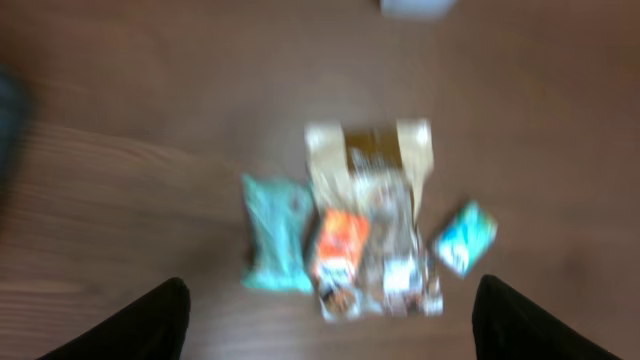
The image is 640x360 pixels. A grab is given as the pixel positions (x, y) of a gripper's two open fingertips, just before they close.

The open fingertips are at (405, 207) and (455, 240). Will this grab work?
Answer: No

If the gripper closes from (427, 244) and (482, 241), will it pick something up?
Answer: Yes

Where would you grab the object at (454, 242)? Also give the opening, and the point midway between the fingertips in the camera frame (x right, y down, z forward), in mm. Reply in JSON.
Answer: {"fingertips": [[431, 222], [471, 270]], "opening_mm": 90, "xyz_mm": [171, 86, 424]}

